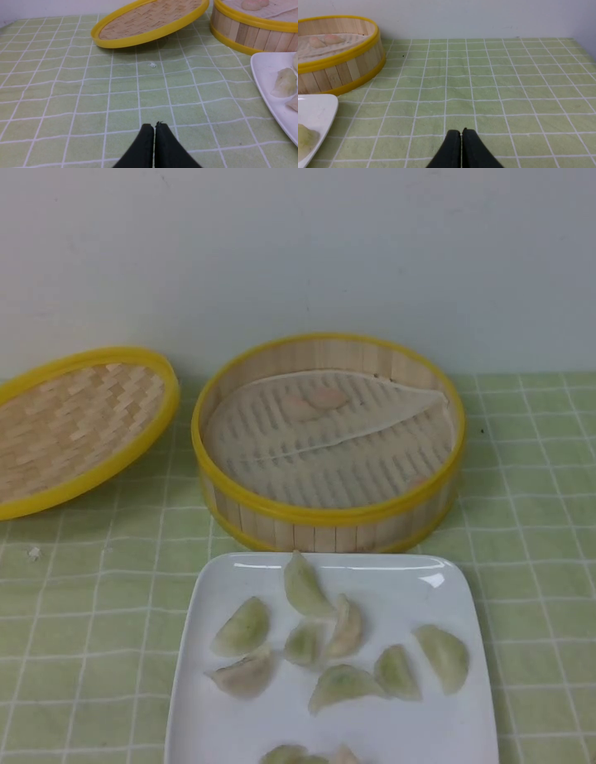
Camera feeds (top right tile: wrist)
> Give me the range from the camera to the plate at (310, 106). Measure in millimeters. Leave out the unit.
372
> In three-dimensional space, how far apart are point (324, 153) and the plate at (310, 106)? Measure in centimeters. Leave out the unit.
10.1
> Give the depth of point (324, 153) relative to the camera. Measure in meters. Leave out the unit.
0.308
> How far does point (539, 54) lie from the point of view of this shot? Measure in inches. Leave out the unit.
20.6
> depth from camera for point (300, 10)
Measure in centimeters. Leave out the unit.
58.6
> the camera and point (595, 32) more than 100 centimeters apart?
No
